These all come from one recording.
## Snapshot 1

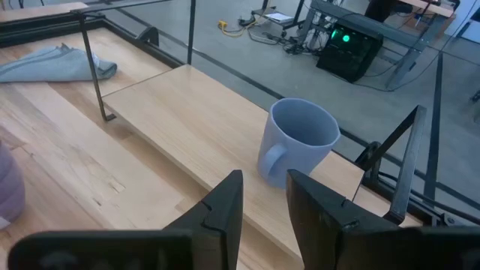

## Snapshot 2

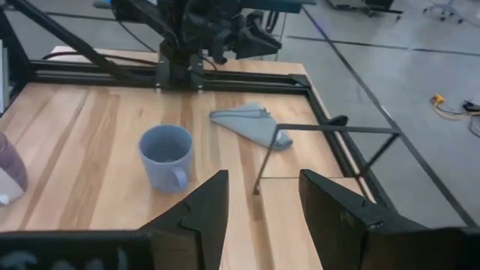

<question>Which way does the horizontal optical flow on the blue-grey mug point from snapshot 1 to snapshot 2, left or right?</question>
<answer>left</answer>
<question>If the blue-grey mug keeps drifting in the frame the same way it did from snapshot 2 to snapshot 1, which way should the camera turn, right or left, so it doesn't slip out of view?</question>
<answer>right</answer>
